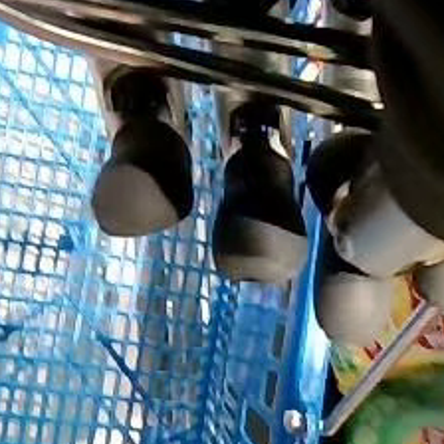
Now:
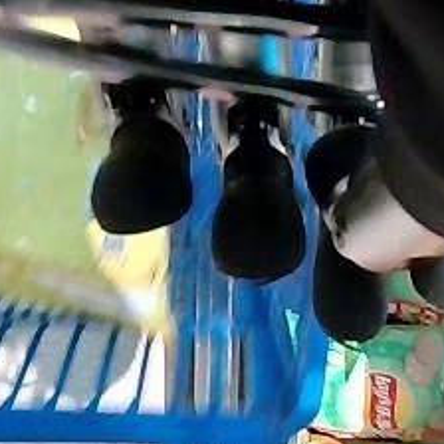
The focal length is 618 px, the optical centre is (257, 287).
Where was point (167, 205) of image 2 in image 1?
moved
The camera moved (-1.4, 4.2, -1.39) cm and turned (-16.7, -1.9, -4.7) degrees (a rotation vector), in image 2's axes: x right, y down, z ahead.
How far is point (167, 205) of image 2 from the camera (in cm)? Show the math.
Same point in image 1: it moved, so can't triangulate
Depth by eye ≈ 12.8 cm
